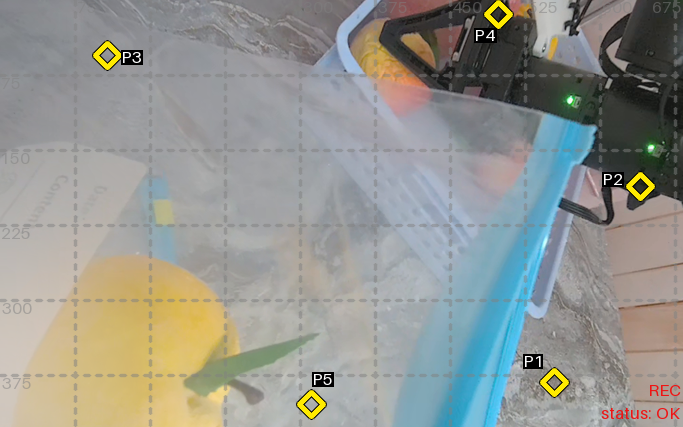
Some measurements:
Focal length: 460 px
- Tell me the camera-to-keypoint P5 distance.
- approx. 30.5 cm
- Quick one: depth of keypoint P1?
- approx. 46.5 cm
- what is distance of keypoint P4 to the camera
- approx. 27.2 cm
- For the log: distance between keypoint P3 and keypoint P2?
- approx. 31.9 cm
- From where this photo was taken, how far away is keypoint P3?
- approx. 28.8 cm
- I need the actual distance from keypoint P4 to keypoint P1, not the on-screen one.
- approx. 37.5 cm
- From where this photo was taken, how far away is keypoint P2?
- approx. 25.6 cm
